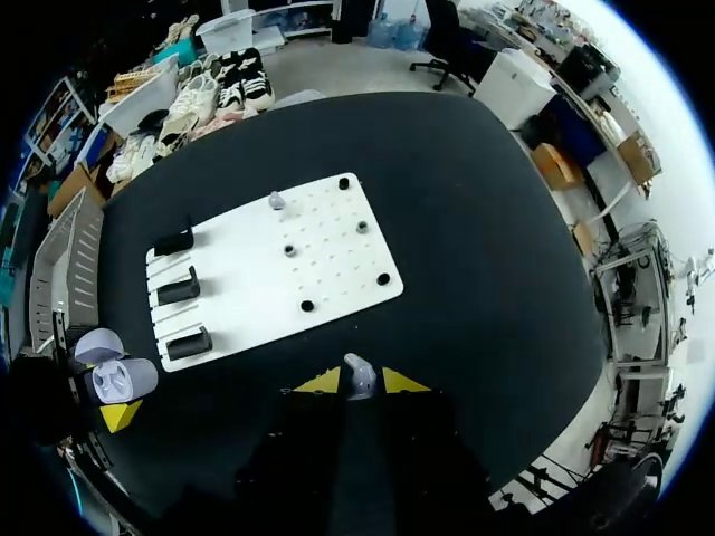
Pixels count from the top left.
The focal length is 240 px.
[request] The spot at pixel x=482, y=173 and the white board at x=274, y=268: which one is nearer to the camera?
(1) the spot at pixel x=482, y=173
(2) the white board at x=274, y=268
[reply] (2)
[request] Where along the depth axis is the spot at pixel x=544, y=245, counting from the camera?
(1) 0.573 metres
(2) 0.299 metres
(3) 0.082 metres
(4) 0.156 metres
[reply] (2)
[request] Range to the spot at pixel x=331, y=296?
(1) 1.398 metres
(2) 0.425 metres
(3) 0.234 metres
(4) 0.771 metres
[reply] (3)
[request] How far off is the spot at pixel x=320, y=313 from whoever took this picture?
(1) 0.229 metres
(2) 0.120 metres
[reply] (1)
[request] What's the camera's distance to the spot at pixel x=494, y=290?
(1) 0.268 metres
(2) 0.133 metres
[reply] (1)
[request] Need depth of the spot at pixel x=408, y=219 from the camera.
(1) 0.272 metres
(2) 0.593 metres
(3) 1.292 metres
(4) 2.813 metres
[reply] (1)
